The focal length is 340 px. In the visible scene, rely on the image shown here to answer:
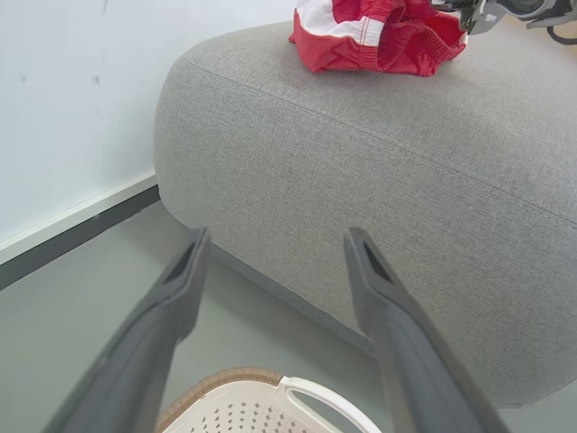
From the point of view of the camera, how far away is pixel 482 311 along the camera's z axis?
303 mm

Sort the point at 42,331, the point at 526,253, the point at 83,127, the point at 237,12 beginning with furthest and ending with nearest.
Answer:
the point at 237,12, the point at 83,127, the point at 42,331, the point at 526,253

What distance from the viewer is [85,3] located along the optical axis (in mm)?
406

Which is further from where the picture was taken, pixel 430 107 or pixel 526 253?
pixel 430 107

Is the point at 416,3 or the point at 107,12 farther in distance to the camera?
the point at 107,12

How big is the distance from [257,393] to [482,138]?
1.025ft

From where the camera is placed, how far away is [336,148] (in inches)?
12.83

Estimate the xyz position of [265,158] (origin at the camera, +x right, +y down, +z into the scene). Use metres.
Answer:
(-0.024, -0.060, 0.354)

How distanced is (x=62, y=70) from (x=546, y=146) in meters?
0.550

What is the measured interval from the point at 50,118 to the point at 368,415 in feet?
1.863

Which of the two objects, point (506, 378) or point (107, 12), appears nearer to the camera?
point (506, 378)

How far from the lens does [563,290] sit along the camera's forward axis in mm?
275

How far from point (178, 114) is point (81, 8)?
189 millimetres

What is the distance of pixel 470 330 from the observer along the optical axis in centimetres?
31.4

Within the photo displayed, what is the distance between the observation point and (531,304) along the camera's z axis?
28.5 centimetres

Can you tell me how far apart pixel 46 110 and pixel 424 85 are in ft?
1.510

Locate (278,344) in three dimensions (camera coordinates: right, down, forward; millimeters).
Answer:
(-13, 182, 469)

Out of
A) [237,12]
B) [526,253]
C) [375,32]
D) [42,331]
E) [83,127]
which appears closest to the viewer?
[526,253]

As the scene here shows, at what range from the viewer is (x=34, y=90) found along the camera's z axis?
0.399 meters

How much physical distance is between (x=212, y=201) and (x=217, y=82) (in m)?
0.137

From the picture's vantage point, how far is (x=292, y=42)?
1.314ft

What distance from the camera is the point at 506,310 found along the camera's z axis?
0.293 m

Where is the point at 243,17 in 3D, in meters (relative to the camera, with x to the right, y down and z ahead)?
(-0.085, -0.383, 0.651)
